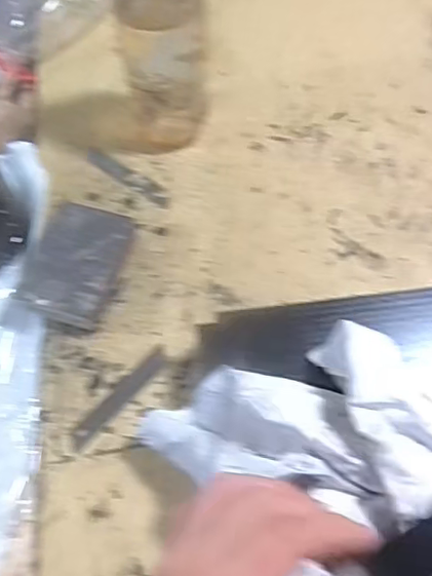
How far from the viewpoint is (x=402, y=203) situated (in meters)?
0.550

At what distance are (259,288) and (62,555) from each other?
0.252 meters

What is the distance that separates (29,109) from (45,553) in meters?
0.443

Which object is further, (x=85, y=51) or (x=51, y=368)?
(x=85, y=51)

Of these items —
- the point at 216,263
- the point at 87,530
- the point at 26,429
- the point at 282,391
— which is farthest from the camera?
the point at 216,263

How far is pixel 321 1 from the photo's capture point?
0.669 meters

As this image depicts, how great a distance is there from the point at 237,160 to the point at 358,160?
0.371ft

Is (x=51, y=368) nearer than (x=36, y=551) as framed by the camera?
No

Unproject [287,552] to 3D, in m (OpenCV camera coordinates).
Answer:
(0.027, 0.098, 0.229)

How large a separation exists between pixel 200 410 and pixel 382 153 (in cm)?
31.4

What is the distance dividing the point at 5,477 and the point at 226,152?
0.342m

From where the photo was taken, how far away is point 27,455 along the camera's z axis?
46.0 centimetres

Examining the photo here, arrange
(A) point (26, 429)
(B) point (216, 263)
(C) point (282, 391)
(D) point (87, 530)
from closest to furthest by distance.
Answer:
(C) point (282, 391), (D) point (87, 530), (A) point (26, 429), (B) point (216, 263)

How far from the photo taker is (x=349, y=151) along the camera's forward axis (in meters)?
0.576

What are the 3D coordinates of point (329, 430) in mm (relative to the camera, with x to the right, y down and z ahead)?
(65, 82, 354)

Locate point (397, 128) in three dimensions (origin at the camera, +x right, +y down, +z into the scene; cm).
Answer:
(17.5, -15.4, 59.1)

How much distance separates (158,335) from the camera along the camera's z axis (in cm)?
49.3

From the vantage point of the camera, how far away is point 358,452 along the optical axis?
1.131 feet

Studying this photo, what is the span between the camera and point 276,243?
20.74 inches

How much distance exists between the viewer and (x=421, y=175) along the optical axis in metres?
0.564

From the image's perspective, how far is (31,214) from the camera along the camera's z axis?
1.773 feet

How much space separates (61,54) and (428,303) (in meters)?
0.459

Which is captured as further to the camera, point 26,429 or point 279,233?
point 279,233
